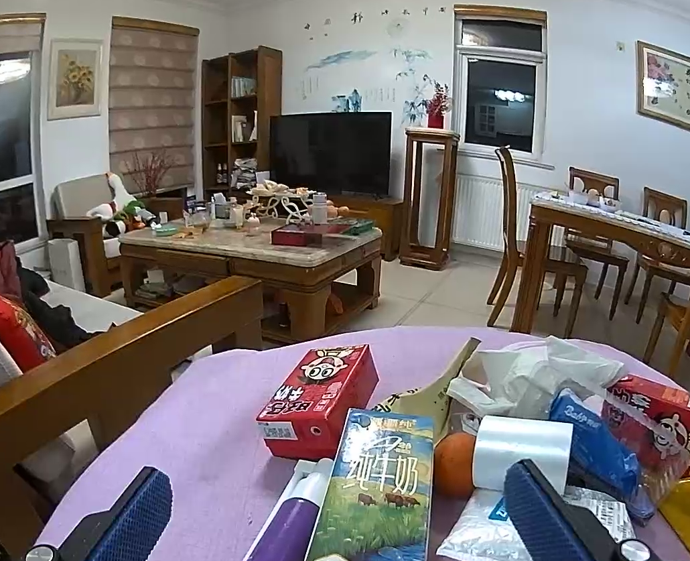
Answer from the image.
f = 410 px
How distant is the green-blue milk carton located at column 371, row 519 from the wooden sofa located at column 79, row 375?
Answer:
64 centimeters
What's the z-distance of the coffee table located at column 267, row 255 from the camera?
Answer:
198 centimeters
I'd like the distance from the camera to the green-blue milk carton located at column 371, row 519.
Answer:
18 centimeters
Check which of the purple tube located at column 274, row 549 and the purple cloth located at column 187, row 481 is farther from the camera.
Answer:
The purple cloth
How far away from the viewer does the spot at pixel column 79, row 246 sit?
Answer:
280 centimeters
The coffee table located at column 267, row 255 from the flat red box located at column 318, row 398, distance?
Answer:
175 centimeters
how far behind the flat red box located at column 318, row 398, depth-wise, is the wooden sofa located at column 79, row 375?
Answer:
33 centimeters
